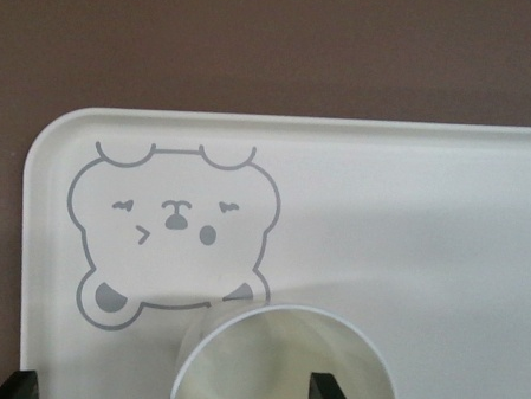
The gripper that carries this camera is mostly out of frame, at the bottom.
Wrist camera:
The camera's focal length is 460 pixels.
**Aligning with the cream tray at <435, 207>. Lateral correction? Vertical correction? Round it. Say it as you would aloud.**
right thirteen centimetres; up six centimetres

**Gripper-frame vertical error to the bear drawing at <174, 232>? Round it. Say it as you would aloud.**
up five centimetres

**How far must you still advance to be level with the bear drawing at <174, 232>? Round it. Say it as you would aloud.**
six centimetres

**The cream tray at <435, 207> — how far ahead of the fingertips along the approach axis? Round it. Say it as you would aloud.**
eight centimetres

